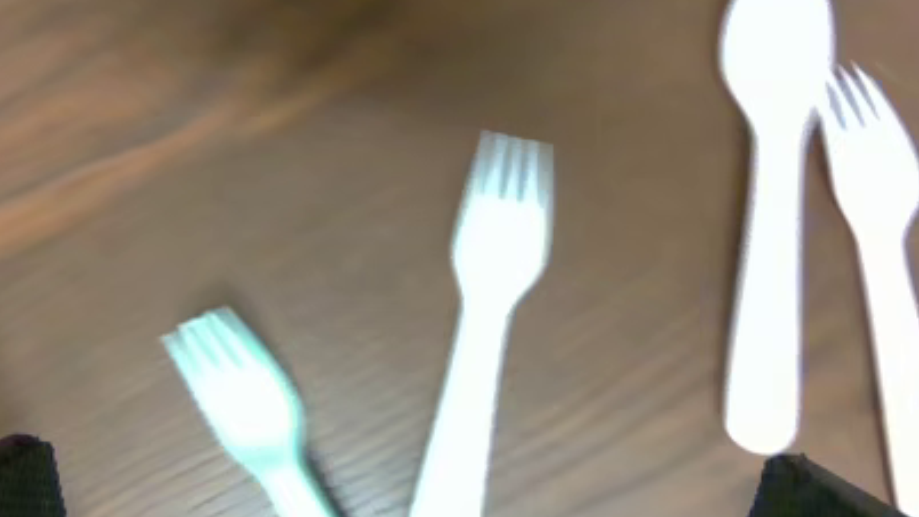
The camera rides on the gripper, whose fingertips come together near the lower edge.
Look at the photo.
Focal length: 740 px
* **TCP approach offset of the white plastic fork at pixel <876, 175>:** 16.1 centimeters.
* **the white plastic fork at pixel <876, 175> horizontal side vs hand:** Right.
